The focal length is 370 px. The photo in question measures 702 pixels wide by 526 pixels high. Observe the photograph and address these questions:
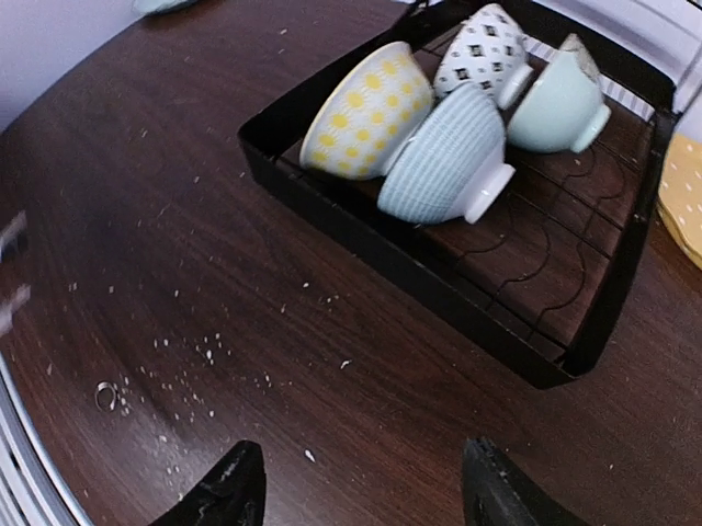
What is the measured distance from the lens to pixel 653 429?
20.9cm

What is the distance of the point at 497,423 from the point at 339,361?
11.9 cm

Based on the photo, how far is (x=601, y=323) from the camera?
0.657ft

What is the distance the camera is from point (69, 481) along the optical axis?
205mm

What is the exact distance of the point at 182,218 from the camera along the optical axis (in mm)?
310

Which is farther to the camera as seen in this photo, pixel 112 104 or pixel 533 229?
pixel 112 104

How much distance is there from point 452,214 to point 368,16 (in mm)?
390

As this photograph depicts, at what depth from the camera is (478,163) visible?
0.206 m

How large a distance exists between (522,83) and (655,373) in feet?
0.878

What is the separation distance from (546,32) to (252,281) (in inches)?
17.73

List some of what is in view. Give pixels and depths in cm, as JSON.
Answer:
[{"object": "rack", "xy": [474, 311], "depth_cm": 19.5}]

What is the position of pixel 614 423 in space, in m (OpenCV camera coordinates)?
(0.196, 0.124, 0.216)

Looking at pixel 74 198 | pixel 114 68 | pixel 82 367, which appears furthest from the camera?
pixel 114 68

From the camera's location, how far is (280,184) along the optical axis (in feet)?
0.836

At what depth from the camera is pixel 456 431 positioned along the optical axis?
0.226 meters

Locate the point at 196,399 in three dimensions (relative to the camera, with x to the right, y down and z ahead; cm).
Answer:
(-11.5, 10.2, 24.1)

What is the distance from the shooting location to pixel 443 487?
0.209 m

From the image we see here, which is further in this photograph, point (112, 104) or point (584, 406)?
point (112, 104)
